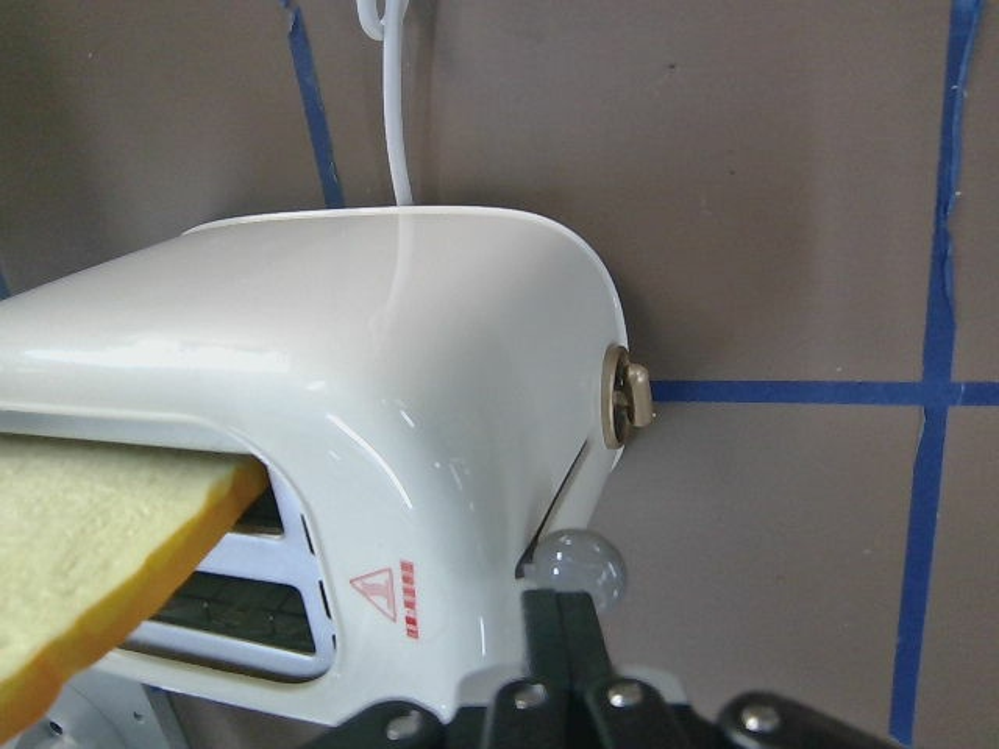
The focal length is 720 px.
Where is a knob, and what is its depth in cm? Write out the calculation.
Pixel: (573, 567)
Opposite edges: (535, 551), (626, 580)
Size in the image = √((626 - 535)² + (580 - 551)²) = 96 px
Real size ≈ 2.4 cm
Distance from the camera = focal length × real size / size in the image = 720 × 2.4 / 96 = 18.0 cm
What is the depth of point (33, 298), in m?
0.24
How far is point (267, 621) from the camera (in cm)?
21.8
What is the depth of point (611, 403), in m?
0.25
